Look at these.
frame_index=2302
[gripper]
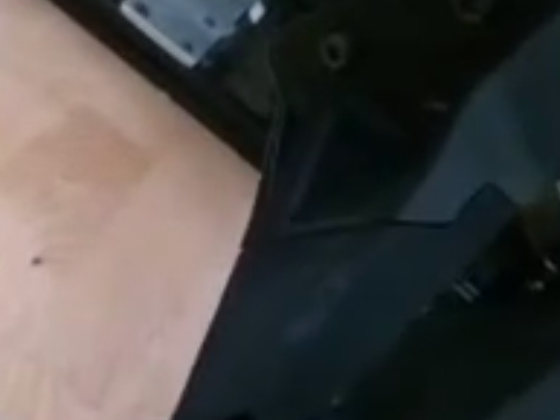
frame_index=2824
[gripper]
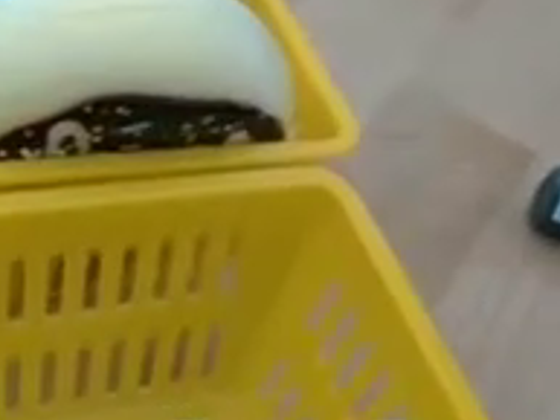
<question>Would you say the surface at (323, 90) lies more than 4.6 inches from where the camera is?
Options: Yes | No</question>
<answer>Yes</answer>
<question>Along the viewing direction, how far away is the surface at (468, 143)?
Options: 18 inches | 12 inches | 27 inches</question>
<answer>12 inches</answer>
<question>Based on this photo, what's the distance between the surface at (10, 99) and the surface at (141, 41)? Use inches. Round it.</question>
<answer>1 inch.</answer>
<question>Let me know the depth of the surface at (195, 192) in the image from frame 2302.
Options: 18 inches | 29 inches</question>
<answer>18 inches</answer>
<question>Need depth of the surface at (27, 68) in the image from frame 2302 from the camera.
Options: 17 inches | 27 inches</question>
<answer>17 inches</answer>
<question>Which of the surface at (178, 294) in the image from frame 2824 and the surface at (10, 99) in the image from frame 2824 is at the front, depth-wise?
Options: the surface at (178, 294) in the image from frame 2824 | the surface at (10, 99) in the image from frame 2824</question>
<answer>the surface at (10, 99) in the image from frame 2824</answer>
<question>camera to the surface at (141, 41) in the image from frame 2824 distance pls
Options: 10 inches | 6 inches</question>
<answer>6 inches</answer>
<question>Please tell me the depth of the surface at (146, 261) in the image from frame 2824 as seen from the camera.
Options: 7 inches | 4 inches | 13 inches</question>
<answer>7 inches</answer>
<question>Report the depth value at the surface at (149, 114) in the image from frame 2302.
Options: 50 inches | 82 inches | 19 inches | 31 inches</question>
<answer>19 inches</answer>
